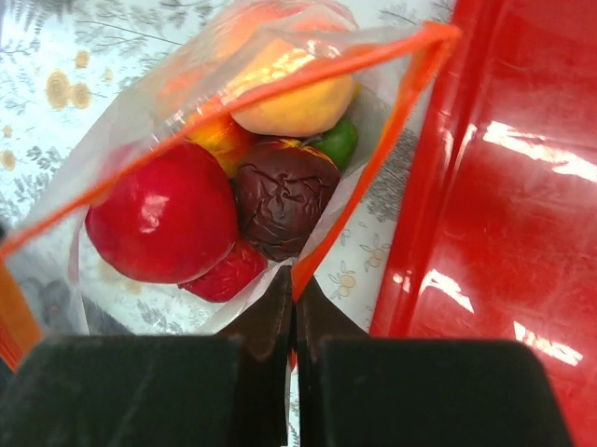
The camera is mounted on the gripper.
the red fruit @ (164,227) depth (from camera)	16.1 centimetres.
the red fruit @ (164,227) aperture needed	6.8 centimetres.
